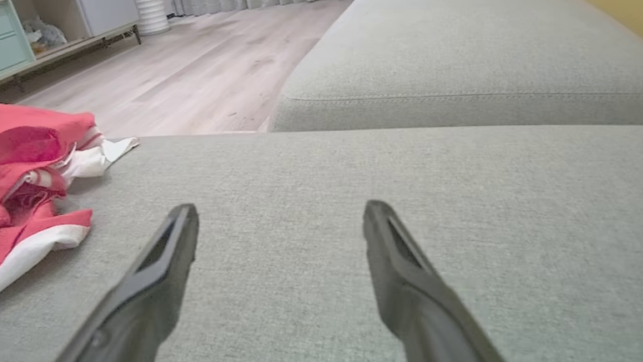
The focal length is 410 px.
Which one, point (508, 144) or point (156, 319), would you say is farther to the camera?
point (508, 144)

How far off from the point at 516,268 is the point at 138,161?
1.059 feet

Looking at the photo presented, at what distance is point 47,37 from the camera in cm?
229.1

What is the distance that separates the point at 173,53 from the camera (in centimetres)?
245.9

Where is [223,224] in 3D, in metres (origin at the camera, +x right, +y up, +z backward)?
(-0.063, -0.028, -0.262)

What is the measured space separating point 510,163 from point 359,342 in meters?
0.189

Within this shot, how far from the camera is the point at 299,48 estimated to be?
2.168m

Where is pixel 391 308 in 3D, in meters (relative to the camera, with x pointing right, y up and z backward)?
(0.014, -0.026, -0.085)

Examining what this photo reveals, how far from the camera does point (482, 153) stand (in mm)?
322

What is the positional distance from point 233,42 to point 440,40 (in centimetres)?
212.3

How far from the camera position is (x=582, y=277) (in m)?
0.205

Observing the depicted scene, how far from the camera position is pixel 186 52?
2.450 meters

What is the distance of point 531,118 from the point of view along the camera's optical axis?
0.531 metres

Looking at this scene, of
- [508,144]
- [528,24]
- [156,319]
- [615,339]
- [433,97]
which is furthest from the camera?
[528,24]

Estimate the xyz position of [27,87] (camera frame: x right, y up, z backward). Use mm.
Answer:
(-1714, 547, -2216)

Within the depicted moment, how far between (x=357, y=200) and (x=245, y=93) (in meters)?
1.486

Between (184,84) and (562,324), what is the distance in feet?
6.331

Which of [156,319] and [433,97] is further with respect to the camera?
[433,97]

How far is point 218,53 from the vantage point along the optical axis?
2.307 metres

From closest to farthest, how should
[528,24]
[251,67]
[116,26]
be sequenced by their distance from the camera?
[528,24]
[251,67]
[116,26]

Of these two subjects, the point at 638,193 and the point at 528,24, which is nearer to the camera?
the point at 638,193

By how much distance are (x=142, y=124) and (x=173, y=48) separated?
1291 mm

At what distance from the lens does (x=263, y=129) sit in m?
1.330
